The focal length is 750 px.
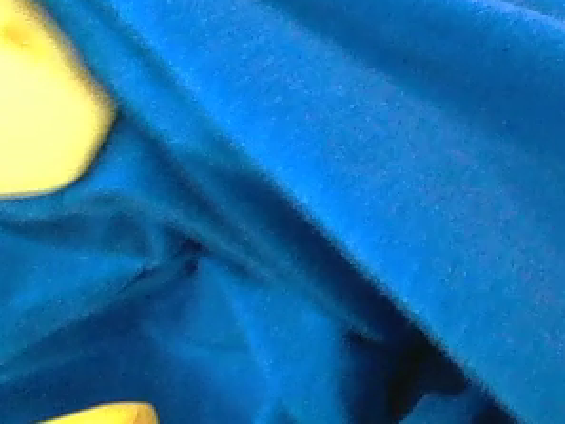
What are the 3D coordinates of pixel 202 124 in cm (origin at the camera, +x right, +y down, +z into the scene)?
(-1.0, -1.1, 9.6)

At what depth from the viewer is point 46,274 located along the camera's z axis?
13.5 cm

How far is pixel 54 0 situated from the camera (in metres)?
0.09

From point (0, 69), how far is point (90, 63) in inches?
0.42

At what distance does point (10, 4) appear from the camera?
0.291ft

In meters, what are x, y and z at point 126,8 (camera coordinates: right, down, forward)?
(-0.018, -0.024, 0.088)

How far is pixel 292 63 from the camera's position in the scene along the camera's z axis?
3.72 inches

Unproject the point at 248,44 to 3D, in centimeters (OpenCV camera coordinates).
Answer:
(-0.4, -2.1, 9.2)

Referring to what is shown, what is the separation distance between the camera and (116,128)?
9.9 cm

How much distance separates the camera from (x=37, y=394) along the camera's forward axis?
16.4 centimetres

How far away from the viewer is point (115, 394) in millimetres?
167

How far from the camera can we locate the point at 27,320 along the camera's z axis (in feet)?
0.46

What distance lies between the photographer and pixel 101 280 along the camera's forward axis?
0.14 meters
